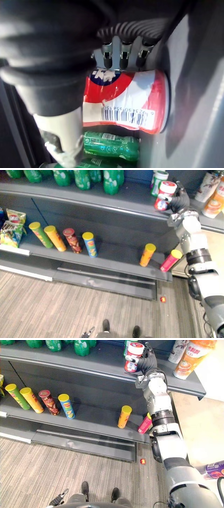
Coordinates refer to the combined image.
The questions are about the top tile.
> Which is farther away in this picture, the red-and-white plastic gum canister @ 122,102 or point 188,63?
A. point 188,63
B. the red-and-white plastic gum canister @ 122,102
B
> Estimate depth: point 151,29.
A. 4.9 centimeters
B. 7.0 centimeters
B
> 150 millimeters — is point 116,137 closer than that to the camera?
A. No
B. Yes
A
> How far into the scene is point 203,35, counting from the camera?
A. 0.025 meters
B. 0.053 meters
B
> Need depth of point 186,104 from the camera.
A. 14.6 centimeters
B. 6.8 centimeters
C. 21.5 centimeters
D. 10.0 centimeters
B
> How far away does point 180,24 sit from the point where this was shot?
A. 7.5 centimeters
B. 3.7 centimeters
A
